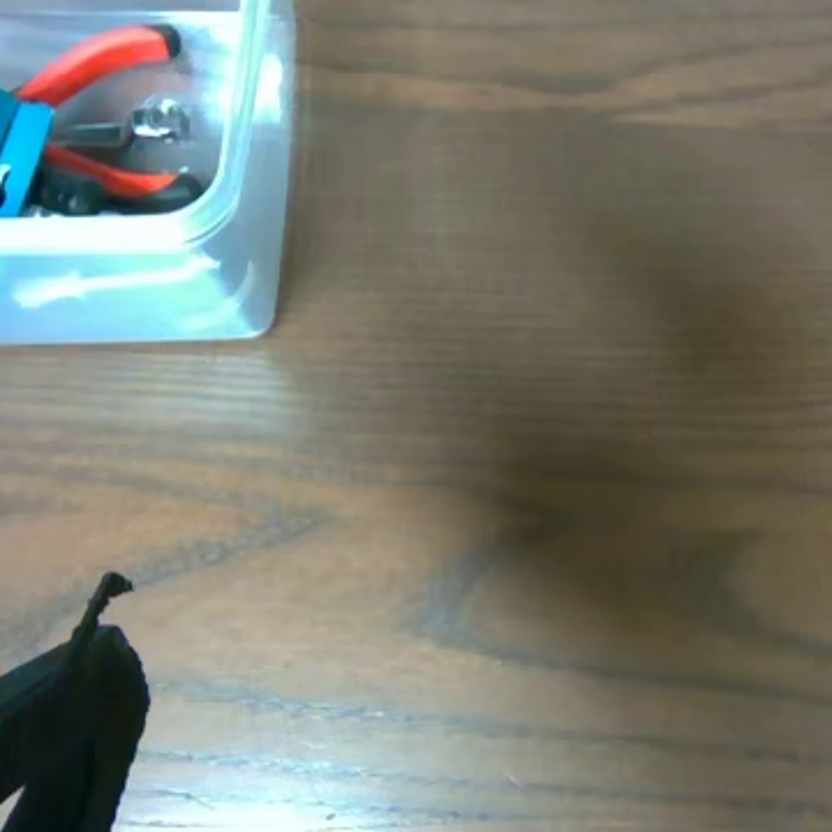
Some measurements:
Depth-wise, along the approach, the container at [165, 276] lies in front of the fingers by 14.4 cm.
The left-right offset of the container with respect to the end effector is 9.8 cm to the left.
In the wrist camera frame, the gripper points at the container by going up.
